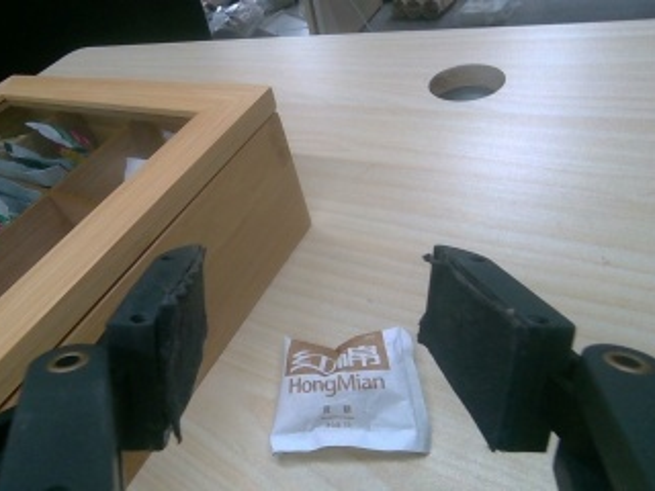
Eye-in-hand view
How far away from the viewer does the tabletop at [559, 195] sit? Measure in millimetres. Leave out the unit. 222
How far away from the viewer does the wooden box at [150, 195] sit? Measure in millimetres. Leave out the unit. 161
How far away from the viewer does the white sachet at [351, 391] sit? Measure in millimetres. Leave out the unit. 167
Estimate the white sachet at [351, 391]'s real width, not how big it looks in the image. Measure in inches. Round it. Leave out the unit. 2
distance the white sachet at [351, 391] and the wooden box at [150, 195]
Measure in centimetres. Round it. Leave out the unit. 10
